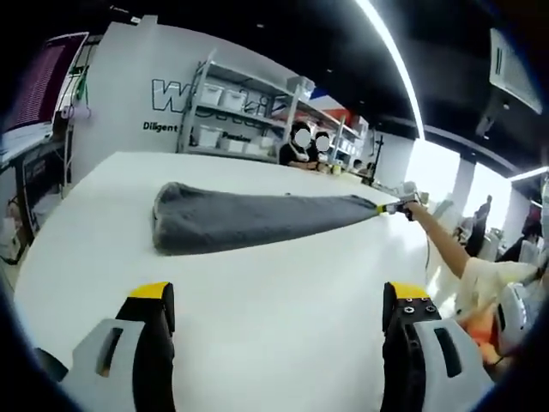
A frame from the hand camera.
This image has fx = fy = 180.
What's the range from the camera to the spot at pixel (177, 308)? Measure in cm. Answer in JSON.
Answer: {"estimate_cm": 13}
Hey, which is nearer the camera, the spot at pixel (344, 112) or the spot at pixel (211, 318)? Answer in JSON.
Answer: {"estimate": "spot at pixel (211, 318)"}
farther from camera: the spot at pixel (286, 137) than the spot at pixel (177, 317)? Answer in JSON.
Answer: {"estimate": true}
